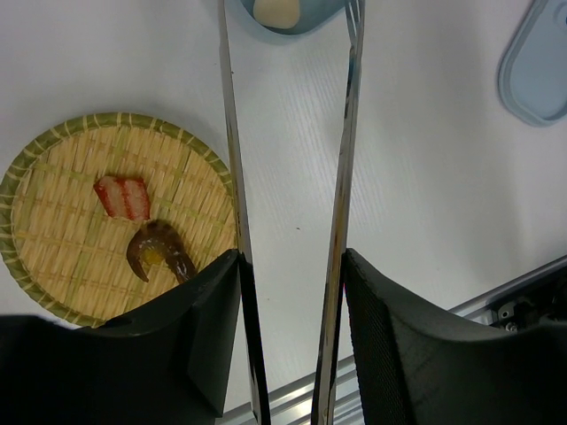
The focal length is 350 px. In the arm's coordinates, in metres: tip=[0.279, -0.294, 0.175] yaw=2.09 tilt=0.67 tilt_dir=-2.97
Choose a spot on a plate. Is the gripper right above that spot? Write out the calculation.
Plate: pixel (52, 212)
Spot straight below the gripper: (244, 192)
Error right in the picture ≈ -0.145 m
Error up in the picture ≈ -0.006 m
Picture right, in the arm's axes = (cos(yaw), sin(yaw)) = (cos(2.09), sin(2.09)) = (-0.496, 0.868)
Picture up, in the arm's axes = (-sin(yaw), cos(yaw)) = (-0.868, -0.496)
Move = error right · picture right + error up · picture up = -0.145 · (-0.496, 0.868) + (-0.006) · (-0.868, -0.496) = (0.077, -0.123) m
Target = tip + move = (0.279, -0.294) + (0.077, -0.123) = (0.356, -0.417) m
Distance to move = √(0.077² + (-0.123)²) = 0.145 m
Lined up (within 0.02 m)? 0.145 ≥ 0.02, so no
